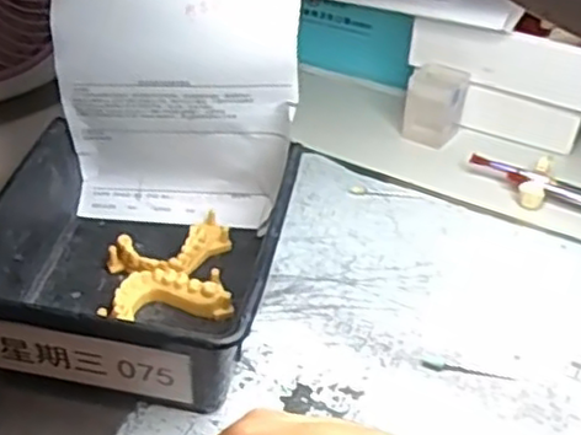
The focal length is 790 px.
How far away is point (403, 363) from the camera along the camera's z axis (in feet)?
1.47

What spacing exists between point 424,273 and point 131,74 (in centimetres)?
21.9

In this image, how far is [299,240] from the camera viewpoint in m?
0.53

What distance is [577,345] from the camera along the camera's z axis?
463mm

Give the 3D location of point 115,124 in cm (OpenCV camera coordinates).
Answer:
(-11.4, -6.0, 50.8)

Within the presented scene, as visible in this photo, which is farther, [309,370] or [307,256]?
[307,256]

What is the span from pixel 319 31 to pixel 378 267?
0.27 metres

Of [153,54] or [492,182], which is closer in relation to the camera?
[153,54]

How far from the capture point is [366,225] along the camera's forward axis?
21.47 inches

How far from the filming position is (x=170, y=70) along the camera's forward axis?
1.585 ft

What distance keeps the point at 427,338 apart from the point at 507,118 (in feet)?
0.75

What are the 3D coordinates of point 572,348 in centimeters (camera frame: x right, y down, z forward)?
(15.4, 7.3, 46.1)

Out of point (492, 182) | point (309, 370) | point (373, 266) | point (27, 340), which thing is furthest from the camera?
point (492, 182)

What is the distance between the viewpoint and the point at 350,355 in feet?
1.48

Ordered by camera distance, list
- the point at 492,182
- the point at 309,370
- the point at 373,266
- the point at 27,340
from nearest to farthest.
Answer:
the point at 27,340, the point at 309,370, the point at 373,266, the point at 492,182

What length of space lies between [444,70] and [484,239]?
0.500 feet

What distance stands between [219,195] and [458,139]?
0.20 m

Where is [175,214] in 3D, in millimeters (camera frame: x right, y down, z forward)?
(-79, -2, 537)

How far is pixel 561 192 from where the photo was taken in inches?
22.05

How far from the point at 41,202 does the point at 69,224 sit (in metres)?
0.04

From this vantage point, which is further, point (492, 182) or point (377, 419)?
point (492, 182)

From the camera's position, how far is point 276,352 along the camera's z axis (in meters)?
0.45

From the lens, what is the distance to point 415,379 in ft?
1.44
